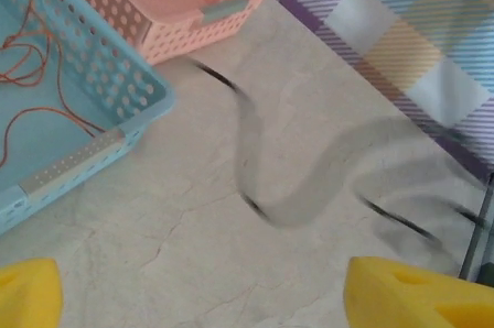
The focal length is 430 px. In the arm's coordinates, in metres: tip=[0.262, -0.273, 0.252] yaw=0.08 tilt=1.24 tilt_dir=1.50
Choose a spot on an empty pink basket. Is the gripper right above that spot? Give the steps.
Empty pink basket: pixel (184, 17)
Going straight down, the gripper lands: below the picture
Gap right in the picture ≈ 0.046 m
Gap up in the picture ≈ 0.316 m
Picture right, in the arm's axes = (cos(yaw), sin(yaw)) = (cos(0.08), sin(0.08)) = (0.997, 0.080)
Picture up, in the arm's axes = (-sin(yaw), cos(yaw)) = (-0.080, 0.997)
Move = gap right × picture right + gap up × picture up = 0.046 × (0.997, 0.080) + 0.316 × (-0.080, 0.997) = (0.021, 0.319) m
Goal = tip + move = (0.262, -0.273) + (0.021, 0.319) = (0.283, 0.046) m
Distance to move = √(0.021² + 0.319²) = 0.320 m
Lined up (within 0.02 m)? 0.320 ≥ 0.02, so no
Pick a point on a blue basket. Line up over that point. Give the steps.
Blue basket: pixel (74, 165)
Going straight down, the gripper lands: below the picture
Gap right in the picture ≈ -0.021 m
Gap up in the picture ≈ 0.125 m
Picture right, in the arm's axes = (cos(yaw), sin(yaw)) = (cos(0.08), sin(0.08)) = (0.997, 0.080)
Picture up, in the arm's axes = (-sin(yaw), cos(yaw)) = (-0.080, 0.997)
Move = gap right × picture right + gap up × picture up = -0.021 × (0.997, 0.080) + 0.125 × (-0.080, 0.997) = (-0.031, 0.123) m
Goal = tip + move = (0.262, -0.273) + (-0.031, 0.123) = (0.231, -0.150) m
Distance to move = √((-0.031)² + 0.123²) = 0.127 m
Lined up before the move (within 0.02 m)? 0.127 ≥ 0.02, so no
